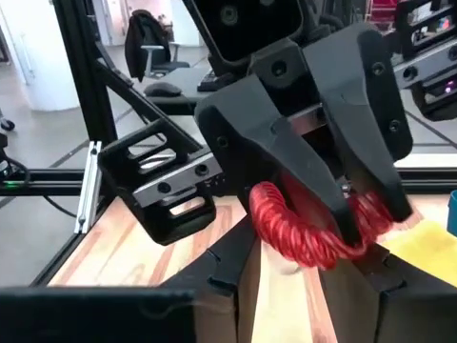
hmm, the cloth located at <427, 247>... left of my hand or right? Right.
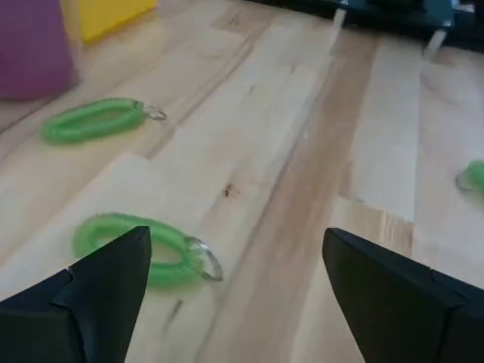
hmm, the purple bottle located at <9, 38>... left of my hand or right? Left.
